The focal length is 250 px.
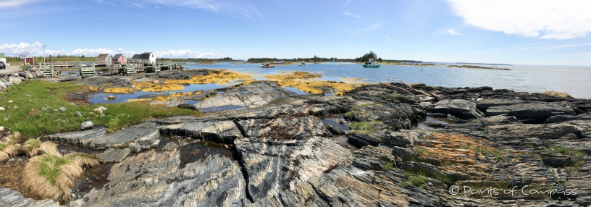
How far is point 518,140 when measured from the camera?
12.3 meters

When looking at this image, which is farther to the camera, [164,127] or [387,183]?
[164,127]

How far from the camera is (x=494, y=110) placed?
2372 centimetres

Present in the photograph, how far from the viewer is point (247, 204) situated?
9.01m

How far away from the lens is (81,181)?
35.7ft

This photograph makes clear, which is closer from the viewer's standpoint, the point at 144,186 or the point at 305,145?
the point at 144,186

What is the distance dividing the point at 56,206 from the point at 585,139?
22887 millimetres

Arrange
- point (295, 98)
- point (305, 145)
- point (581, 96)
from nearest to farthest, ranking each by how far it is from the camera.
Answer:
point (305, 145), point (295, 98), point (581, 96)

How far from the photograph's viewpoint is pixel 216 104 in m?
29.3

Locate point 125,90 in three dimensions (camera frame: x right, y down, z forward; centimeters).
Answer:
(-2778, -219, 4019)

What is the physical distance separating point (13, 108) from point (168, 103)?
39.7 ft

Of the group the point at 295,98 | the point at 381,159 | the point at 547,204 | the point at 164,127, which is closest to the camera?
the point at 547,204

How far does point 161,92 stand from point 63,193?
109 ft

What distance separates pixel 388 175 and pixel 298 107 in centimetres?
1539

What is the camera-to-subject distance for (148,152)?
13680 mm

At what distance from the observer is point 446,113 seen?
26281mm

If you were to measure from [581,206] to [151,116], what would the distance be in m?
25.5

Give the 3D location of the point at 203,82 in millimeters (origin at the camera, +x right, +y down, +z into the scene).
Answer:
(-21446, -4794, 57062)

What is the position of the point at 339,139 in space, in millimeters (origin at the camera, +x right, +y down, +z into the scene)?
(3140, 2569, 17609)

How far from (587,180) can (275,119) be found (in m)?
15.6

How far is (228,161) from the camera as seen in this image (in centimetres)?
1222

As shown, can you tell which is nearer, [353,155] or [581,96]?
[353,155]

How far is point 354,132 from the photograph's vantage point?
17328mm
